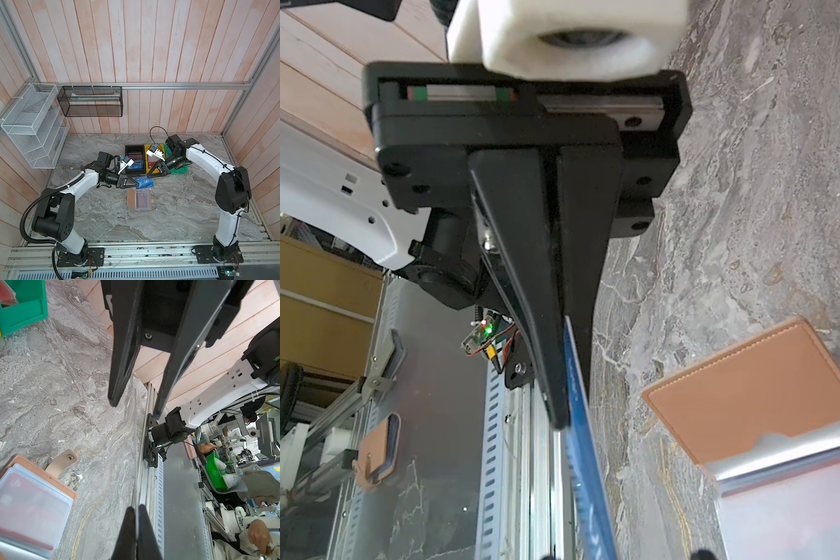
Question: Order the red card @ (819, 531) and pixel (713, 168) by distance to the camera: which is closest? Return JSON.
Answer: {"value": "red card @ (819, 531)"}

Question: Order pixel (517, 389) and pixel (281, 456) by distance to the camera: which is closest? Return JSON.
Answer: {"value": "pixel (517, 389)"}

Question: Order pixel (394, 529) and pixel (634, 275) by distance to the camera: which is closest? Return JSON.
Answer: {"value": "pixel (634, 275)"}

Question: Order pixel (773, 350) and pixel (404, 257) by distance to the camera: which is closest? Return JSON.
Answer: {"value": "pixel (773, 350)"}

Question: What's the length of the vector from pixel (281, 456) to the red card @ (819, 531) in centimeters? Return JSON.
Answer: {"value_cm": 106.3}

